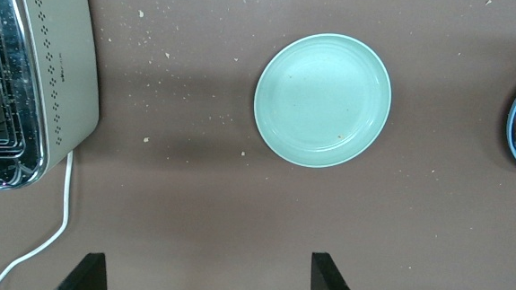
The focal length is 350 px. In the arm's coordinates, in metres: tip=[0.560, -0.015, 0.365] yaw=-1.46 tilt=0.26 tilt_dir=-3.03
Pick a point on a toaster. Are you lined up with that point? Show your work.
Toaster: pixel (54, 71)
Where the gripper would land: (223, 85)
Offset right in the image: about -0.174 m
Offset up in the image: about 0.052 m
Image right, in the arm's axes = (cos(yaw), sin(yaw)) = (cos(-1.46), sin(-1.46)) = (0.111, -0.994)
Image up, in the arm's axes = (-sin(yaw), cos(yaw)) = (0.994, 0.111)
Move = offset right * image right + offset up * image up = -0.174 * (0.111, -0.994) + 0.052 * (0.994, 0.111) = (0.032, 0.179) m
Goal = tip + move = (0.560, -0.015) + (0.032, 0.179) = (0.592, 0.164) m
Length of the move = sqrt(0.032^2 + 0.179^2) = 0.182 m
Lined up (within 0.02 m)? 0.182 >= 0.02, so no
